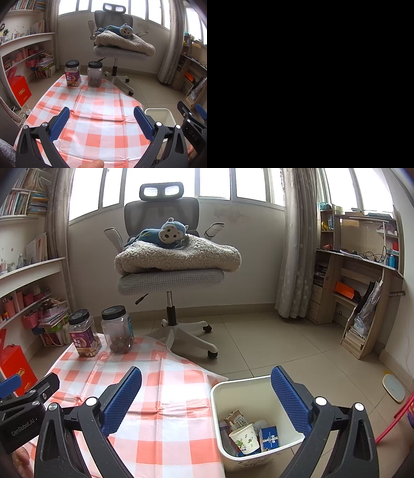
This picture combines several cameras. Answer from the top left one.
So how far away from us is the cloth @ (98, 103) in this picture?
[a] 43.4 centimeters [b] 109.7 centimeters [c] 69.0 centimeters
[a]

What is the true 3D distance from the cloth @ (98, 103) to the surface at (71, 27)?
[a] 133.7 centimeters [b] 286.5 centimeters
[a]

What's the range from the camera to the surface at (148, 58)?
[a] 518.6 centimeters [b] 61.6 centimeters [c] 254.9 centimeters [d] 125.3 centimeters
[d]

